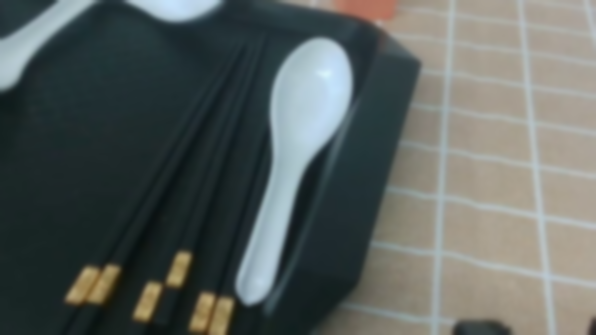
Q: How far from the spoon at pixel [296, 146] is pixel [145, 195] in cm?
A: ~8.1 centimeters
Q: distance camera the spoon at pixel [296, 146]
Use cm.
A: ~35.9 centimeters
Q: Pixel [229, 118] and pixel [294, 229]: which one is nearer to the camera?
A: Pixel [294, 229]
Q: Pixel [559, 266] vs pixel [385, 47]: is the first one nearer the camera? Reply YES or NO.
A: YES
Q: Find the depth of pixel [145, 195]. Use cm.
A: ~33.1 centimeters
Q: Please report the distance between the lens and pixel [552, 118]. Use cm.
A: ~41.6 centimeters
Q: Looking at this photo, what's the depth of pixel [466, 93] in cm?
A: ~42.8 centimeters
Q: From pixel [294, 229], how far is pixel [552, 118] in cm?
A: ~18.7 centimeters
